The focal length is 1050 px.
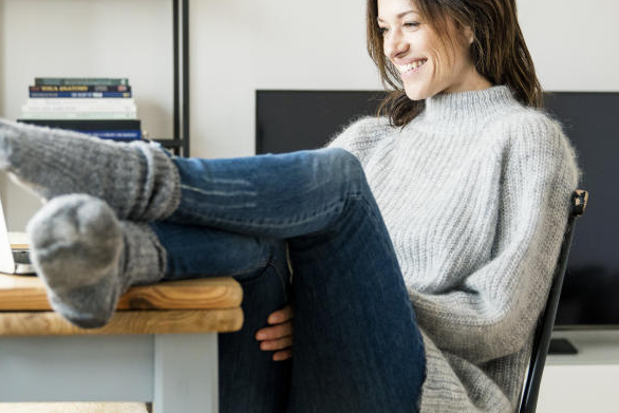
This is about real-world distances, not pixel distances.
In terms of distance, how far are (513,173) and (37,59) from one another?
182 centimetres

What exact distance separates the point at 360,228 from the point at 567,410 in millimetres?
1832

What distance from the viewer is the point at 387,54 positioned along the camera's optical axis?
1687mm

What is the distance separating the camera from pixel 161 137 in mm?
2948

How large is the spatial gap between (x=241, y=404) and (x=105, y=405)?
0.78 meters

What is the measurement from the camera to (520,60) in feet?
5.41

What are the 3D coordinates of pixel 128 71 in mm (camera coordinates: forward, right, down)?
(2938, -514, -383)

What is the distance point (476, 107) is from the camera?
1618 millimetres

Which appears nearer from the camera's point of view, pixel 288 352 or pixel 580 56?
pixel 288 352

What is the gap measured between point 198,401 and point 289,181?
22cm

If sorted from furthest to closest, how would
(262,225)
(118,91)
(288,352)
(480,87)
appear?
1. (118,91)
2. (480,87)
3. (288,352)
4. (262,225)

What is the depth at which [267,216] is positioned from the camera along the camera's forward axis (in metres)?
0.98

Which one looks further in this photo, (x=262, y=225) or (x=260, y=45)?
(x=260, y=45)

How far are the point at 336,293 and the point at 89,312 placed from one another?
39 centimetres

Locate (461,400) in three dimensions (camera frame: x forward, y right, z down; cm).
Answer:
(127, 18, 23)

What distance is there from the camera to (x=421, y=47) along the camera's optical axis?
63.8 inches

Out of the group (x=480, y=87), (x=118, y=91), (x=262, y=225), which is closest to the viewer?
(x=262, y=225)

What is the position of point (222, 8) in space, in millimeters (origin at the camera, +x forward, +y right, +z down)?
(2955, -247, -561)

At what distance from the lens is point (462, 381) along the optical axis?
1.36 meters

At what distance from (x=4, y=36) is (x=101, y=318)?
218 centimetres

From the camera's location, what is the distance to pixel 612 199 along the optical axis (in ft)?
9.85

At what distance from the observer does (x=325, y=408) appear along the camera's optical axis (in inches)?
49.7

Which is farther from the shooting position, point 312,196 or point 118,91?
point 118,91
